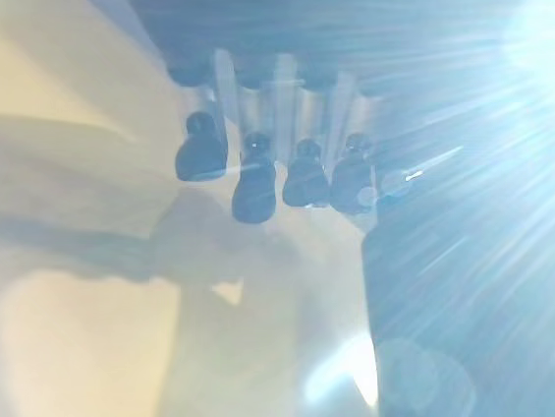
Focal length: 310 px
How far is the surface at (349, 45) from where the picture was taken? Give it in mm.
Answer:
approx. 62 mm
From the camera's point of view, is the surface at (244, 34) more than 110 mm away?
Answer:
no
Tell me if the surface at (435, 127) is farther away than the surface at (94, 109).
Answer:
no
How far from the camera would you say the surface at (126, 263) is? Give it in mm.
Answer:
approx. 73 mm
